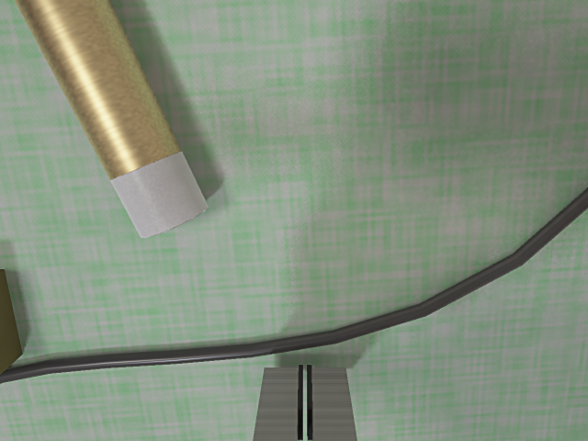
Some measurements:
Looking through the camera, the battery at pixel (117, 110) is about 9 centimeters away.
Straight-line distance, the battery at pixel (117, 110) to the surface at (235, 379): 9 centimeters.
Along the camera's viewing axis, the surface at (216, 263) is 12 centimeters out.
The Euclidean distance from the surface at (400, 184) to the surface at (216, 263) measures 6 centimeters.
